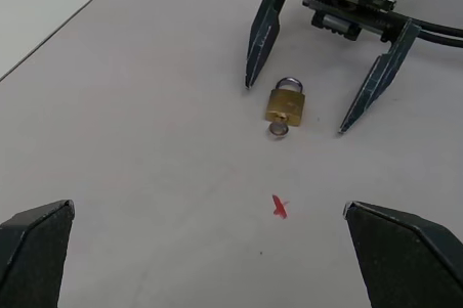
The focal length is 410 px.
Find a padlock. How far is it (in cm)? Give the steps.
Position in the image: (286, 105)
Edge pixels: (268, 103), (302, 110)
Span in the image = sqrt((302 - 268)**2 + (110 - 103)**2) = 35 px
True span ~ 2.2 cm
Depth = focal length * true span / span in the image = 410 * 2.2 / 35 = 25.8 cm
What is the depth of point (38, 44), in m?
0.32
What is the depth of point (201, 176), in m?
0.24
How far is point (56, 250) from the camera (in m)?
0.09
